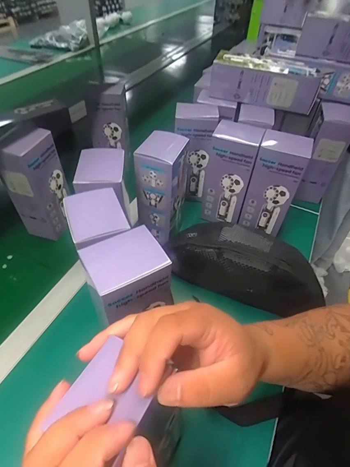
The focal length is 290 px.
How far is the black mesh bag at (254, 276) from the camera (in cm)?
48.0
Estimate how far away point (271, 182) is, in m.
0.496
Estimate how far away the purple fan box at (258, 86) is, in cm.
54.2
